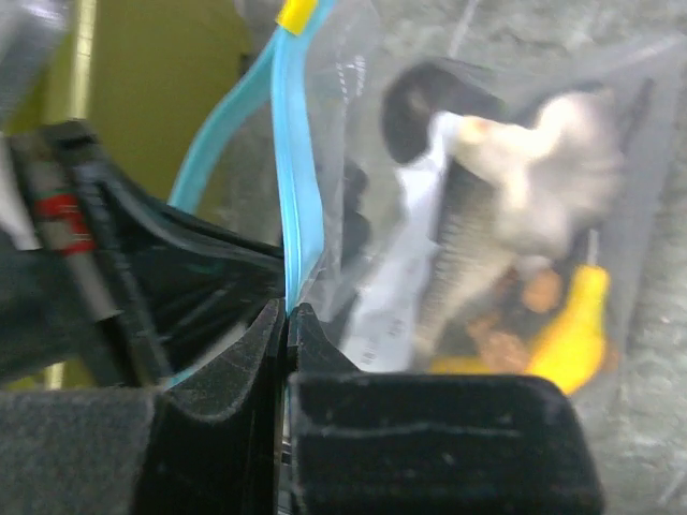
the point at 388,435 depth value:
3.2 cm
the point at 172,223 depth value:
18.1 cm
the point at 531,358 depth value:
26.3 cm
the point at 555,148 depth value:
26.2 cm
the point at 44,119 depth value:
45.8 cm
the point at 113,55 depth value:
23.9 cm
